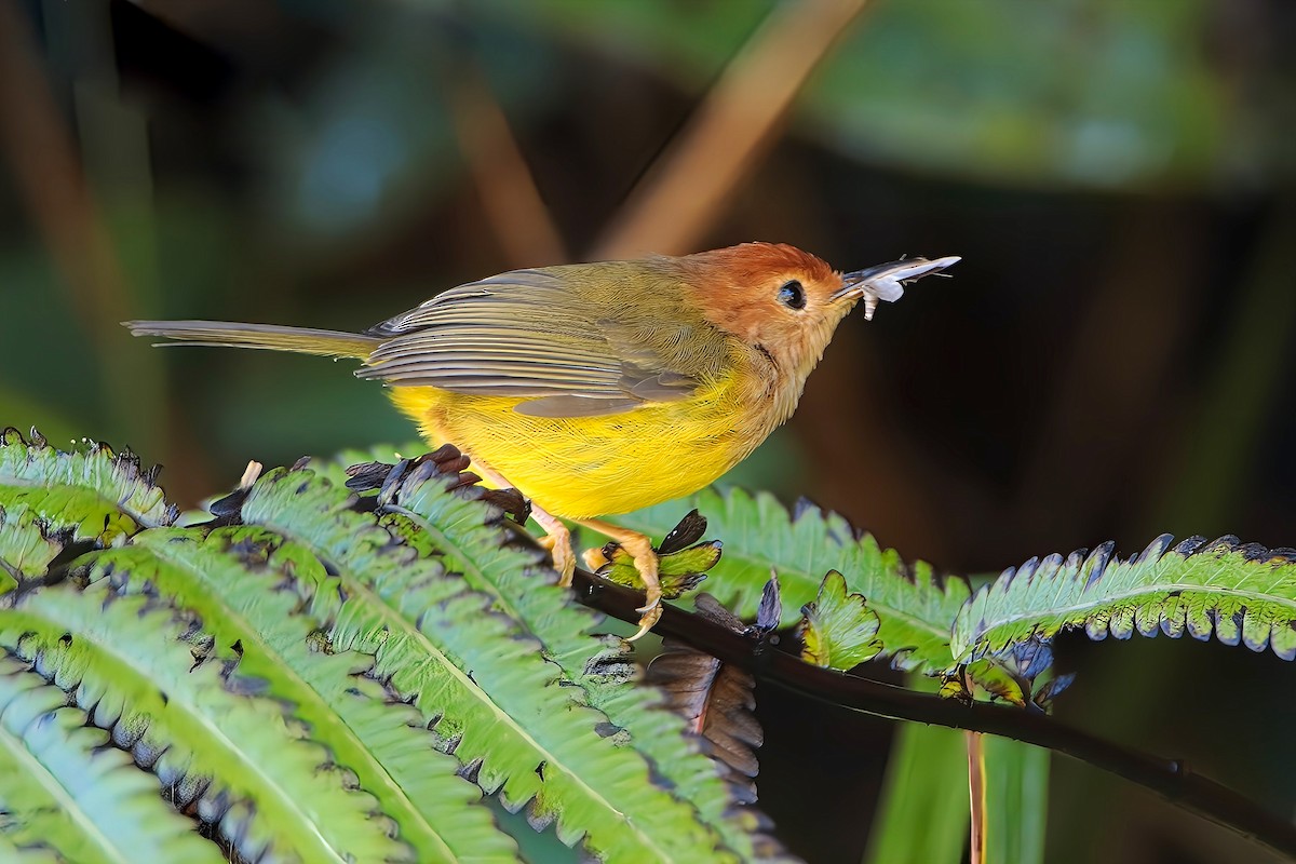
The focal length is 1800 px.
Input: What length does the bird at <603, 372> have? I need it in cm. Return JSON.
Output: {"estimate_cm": 11.7}
